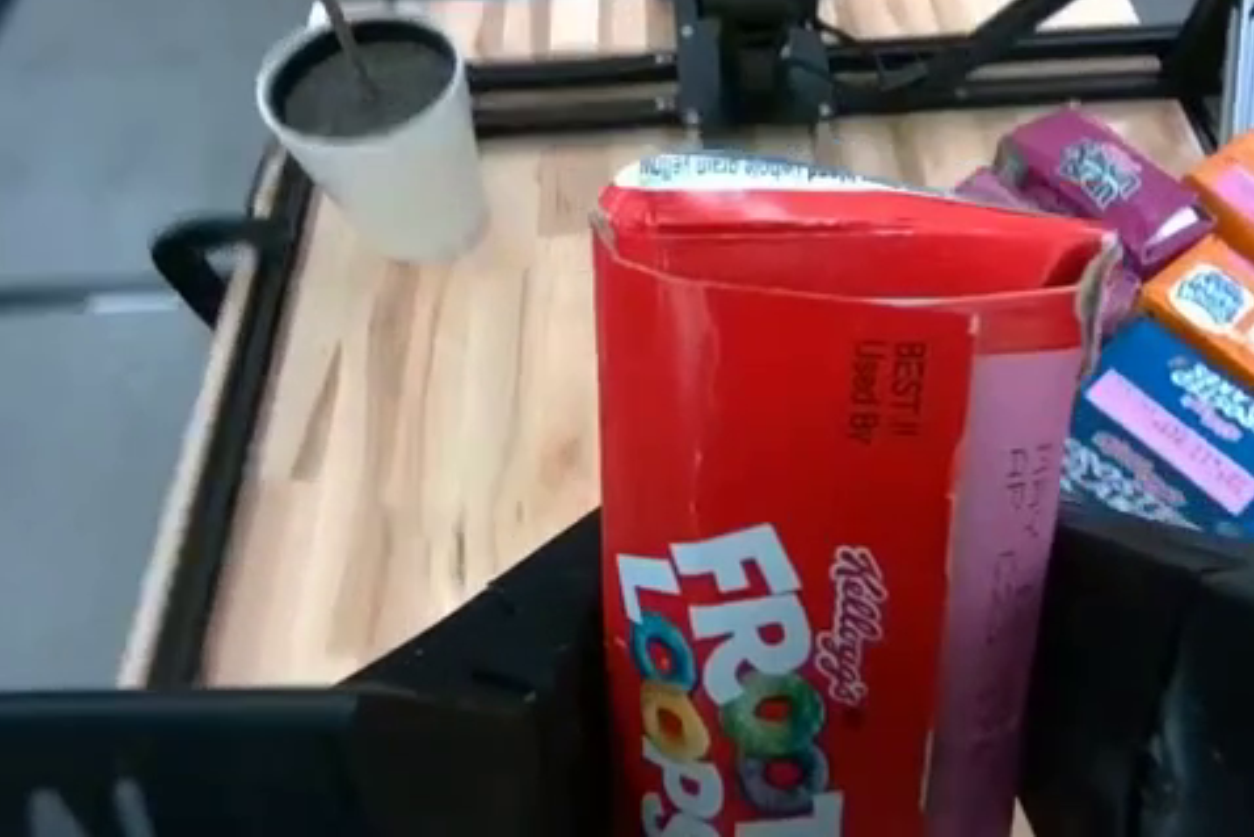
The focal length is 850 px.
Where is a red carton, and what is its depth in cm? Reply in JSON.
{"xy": [846, 316], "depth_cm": 6.4}
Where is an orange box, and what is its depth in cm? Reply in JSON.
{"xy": [1213, 297], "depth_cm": 29.3}
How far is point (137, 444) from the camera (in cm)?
150.3
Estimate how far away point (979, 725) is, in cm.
7.5
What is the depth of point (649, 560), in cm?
7.0
